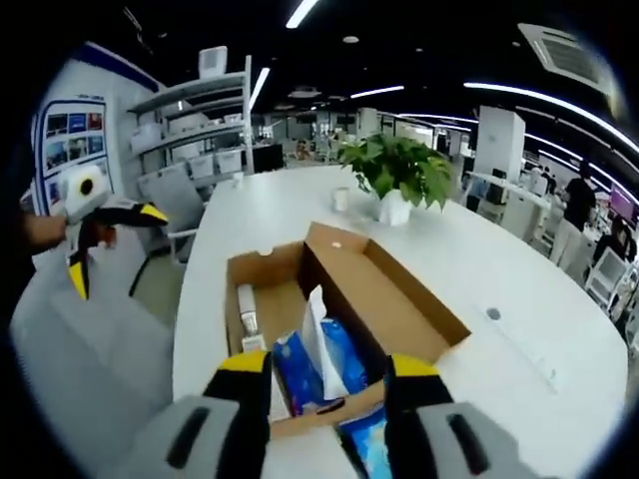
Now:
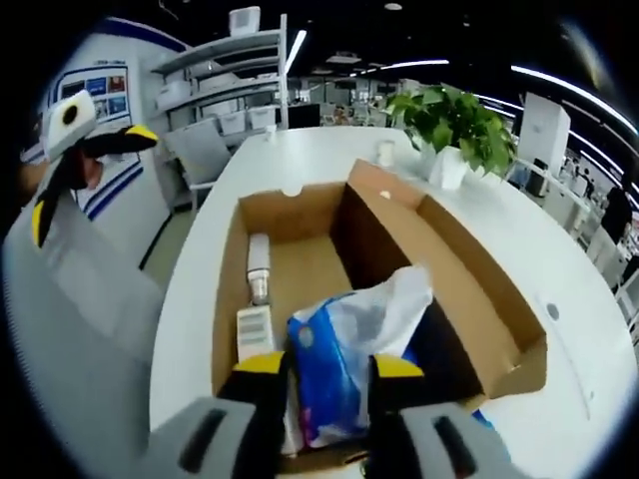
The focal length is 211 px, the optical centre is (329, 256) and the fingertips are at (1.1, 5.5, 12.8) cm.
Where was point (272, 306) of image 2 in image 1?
[262, 335]
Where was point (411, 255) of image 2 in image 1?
[349, 294]
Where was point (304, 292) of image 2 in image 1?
[281, 324]
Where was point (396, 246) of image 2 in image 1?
[340, 292]
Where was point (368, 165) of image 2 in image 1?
[321, 225]
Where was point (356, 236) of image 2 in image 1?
[317, 278]
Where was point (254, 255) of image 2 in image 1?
[242, 302]
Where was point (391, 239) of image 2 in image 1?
[337, 286]
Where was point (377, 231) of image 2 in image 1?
[328, 279]
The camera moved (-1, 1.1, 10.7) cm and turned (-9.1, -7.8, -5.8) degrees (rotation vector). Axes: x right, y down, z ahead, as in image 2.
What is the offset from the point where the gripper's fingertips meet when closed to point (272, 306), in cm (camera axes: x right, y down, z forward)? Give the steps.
Same point in image 1: (262, 335)
Lens distortion: too large to triangulate
Depth ≈ 23.1 cm
Right of the camera ≈ -6.6 cm
Down from the camera ≈ 5.8 cm
From the fingertips = (right, down, depth) - fingertips = (-6.6, 5.8, 23.1) - (1.1, 5.5, 12.8) = (-7.7, 0.3, 10.3) cm
Would the fingertips close on that exact spot? no
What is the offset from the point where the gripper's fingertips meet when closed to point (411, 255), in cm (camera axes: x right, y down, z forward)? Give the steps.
Same point in image 1: (349, 294)
Lens distortion: too large to triangulate
Depth ≈ 17.2 cm
Right of the camera ≈ 7.1 cm
Down from the camera ≈ 0.0 cm
From the fingertips = (right, down, depth) - fingertips = (7.1, 0.0, 17.2) - (1.1, 5.5, 12.8) = (6.0, -5.5, 4.4) cm
Would the fingertips close on that exact spot? no
